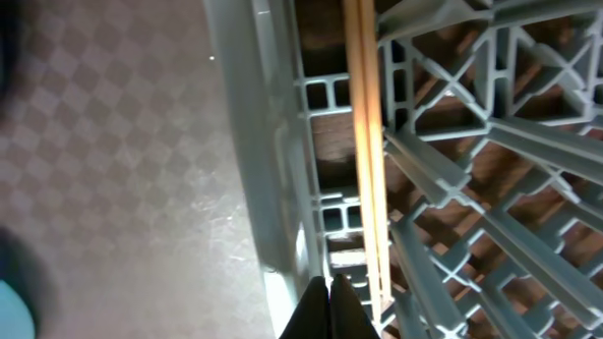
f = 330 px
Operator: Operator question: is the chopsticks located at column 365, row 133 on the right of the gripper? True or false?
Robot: True.
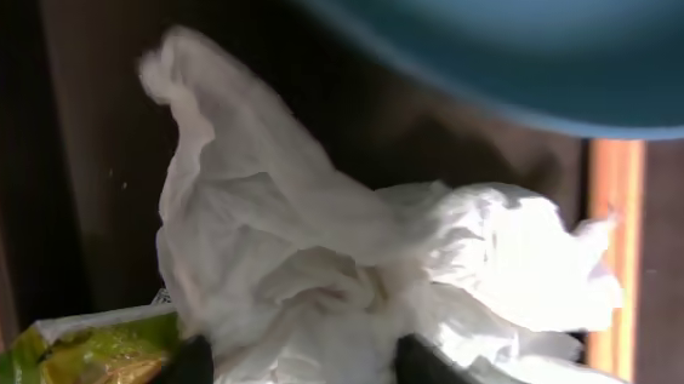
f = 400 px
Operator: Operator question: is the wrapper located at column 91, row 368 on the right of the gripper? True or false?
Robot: False.
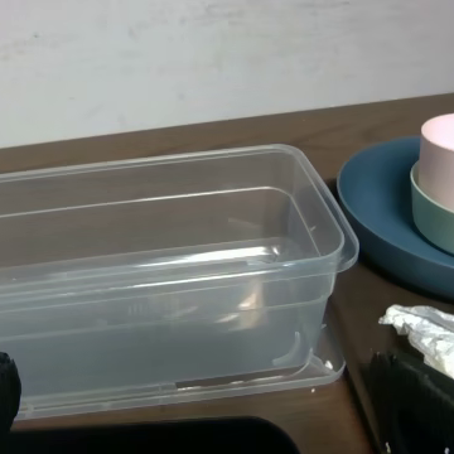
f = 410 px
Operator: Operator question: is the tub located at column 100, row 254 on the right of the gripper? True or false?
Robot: False.
